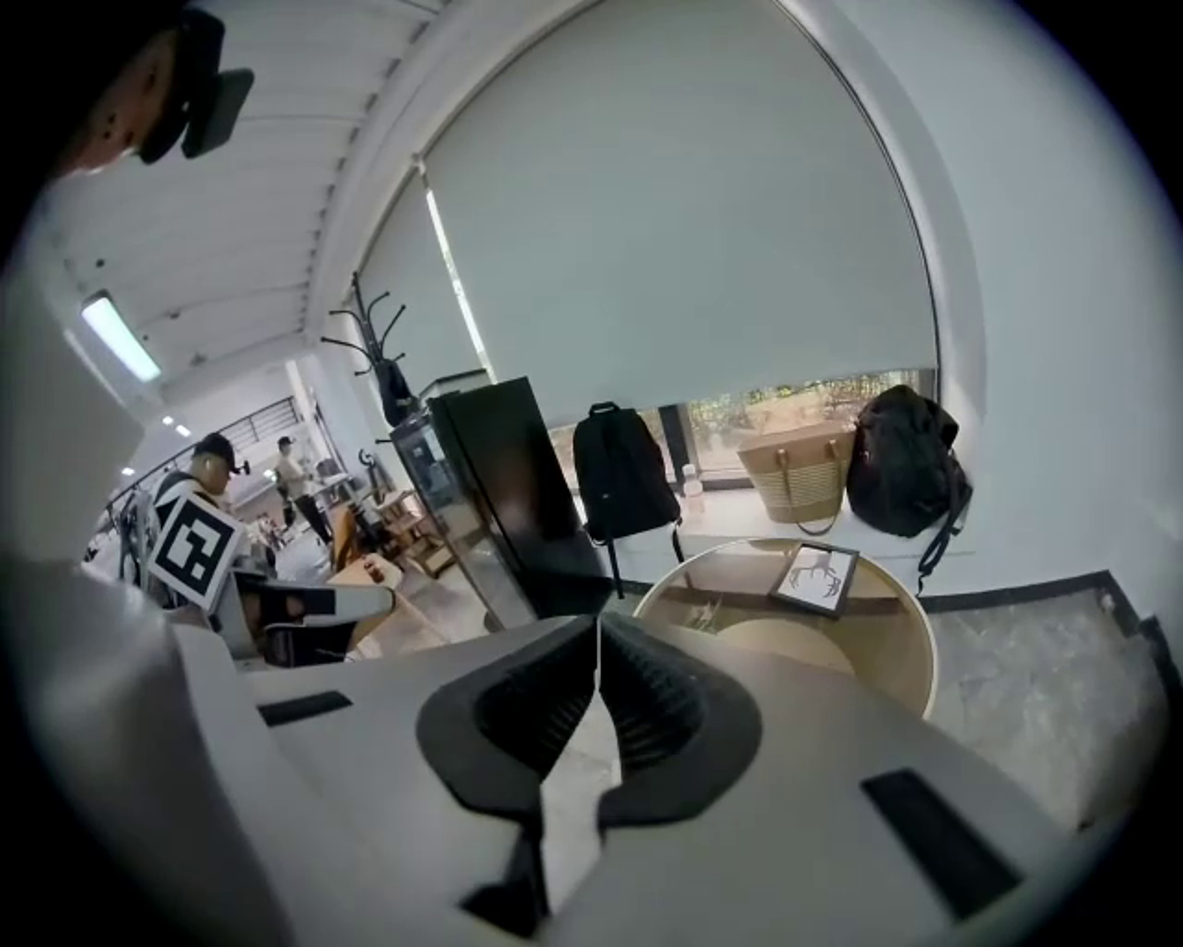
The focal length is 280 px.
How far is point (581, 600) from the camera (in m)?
1.21
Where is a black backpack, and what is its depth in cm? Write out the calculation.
Position in the image: (618, 472)
Endpoints: (585, 508), (666, 480)
Size in the image = √((666 - 585)² + (508 - 480)²) = 86 px
True size ≈ 33.5 cm
Distance from the camera = focal length · true size / size in the image = 280 · 33.5 / 86 = 109.1 cm
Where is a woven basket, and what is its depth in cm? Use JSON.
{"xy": [804, 479], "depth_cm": 74.5}
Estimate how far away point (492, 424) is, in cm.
90.5
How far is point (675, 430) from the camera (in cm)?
112.3
